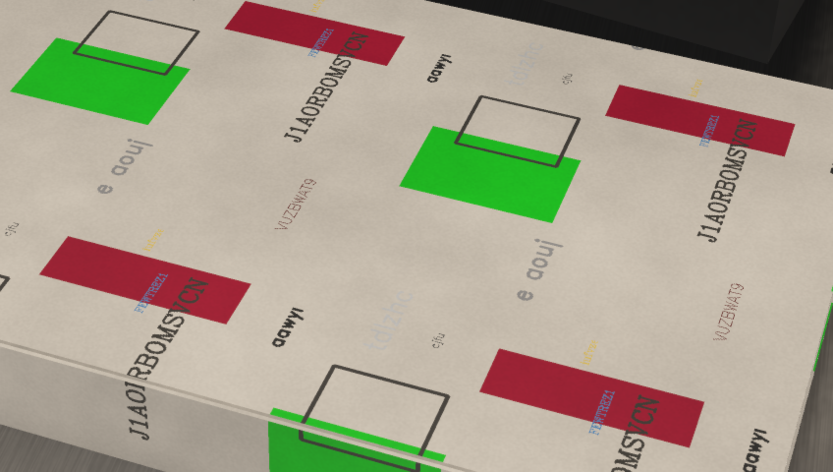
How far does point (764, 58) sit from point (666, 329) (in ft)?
0.493

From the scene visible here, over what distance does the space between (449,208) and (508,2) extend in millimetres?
133

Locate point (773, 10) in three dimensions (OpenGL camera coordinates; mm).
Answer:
(101, 64, -541)

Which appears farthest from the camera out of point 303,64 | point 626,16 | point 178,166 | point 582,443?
point 626,16

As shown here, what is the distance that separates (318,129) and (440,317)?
0.242ft

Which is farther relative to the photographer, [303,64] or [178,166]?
[303,64]

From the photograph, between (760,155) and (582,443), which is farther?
(760,155)

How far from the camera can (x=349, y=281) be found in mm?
437

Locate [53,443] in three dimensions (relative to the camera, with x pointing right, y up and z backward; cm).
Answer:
(-8.2, -4.7, -43.2)

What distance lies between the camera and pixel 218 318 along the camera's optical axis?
42.7 cm

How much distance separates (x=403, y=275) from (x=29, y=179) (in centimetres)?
9.5

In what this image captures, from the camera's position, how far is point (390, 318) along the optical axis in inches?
16.86

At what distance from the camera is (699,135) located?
0.482 metres

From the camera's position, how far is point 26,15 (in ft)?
1.685

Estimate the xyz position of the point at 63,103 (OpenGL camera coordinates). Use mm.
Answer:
(-89, 33, -484)

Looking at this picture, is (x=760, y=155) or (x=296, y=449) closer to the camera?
(x=296, y=449)

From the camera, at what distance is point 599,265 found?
444 mm

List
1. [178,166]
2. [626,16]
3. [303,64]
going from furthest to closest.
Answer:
[626,16]
[303,64]
[178,166]

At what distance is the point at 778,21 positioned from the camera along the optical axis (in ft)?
1.797

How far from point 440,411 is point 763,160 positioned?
4.72 inches

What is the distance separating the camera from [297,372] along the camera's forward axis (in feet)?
1.359

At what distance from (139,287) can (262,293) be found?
2.8 centimetres

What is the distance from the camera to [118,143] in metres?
0.473
